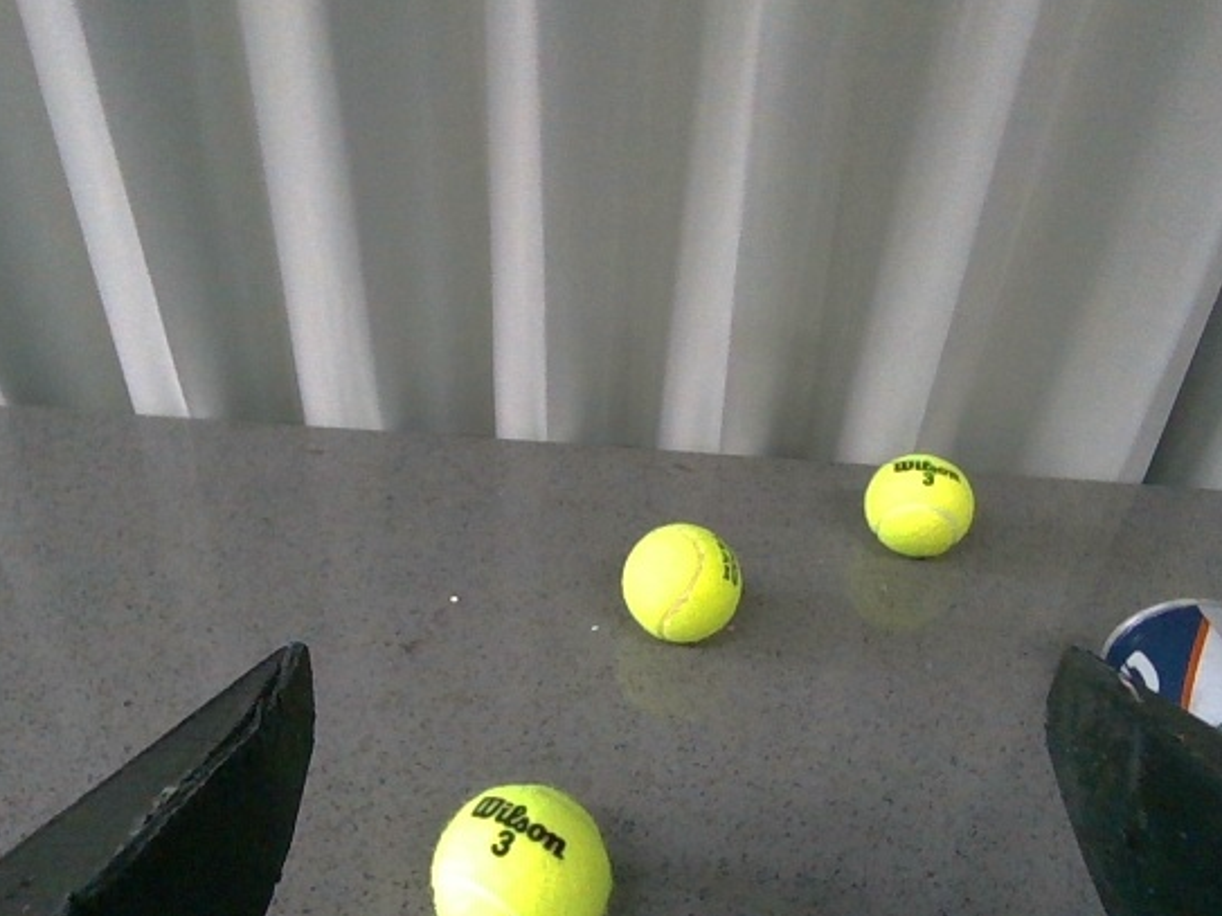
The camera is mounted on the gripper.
Comparing the tennis ball at [518, 863] and the yellow ball at [919, 505], the smaller distance from the camera belongs to the tennis ball.
Looking through the camera, the can is about 0.365 m away.
The true width of the yellow ball at [919, 505] is 0.068 m.
